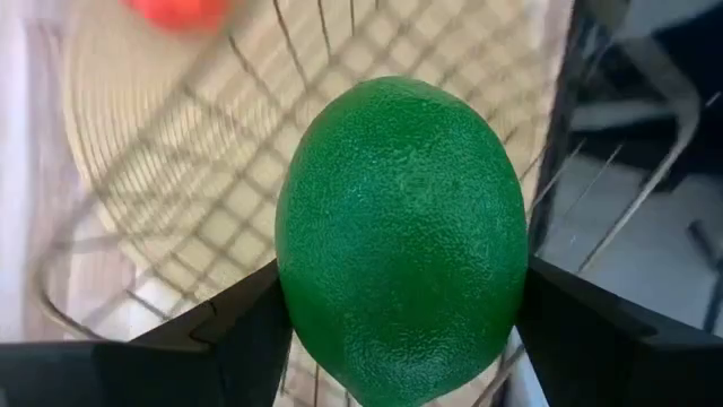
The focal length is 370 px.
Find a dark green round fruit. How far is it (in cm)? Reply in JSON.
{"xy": [402, 236], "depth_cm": 7.6}
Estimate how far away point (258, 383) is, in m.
0.079
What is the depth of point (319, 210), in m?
0.080
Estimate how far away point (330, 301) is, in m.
0.082
